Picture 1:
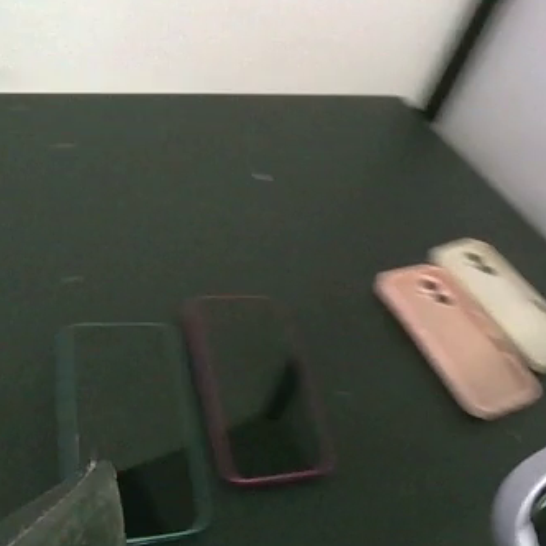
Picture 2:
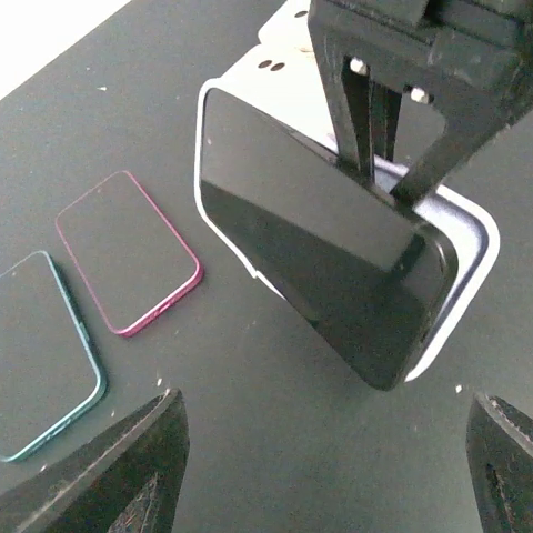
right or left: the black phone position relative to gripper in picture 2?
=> right
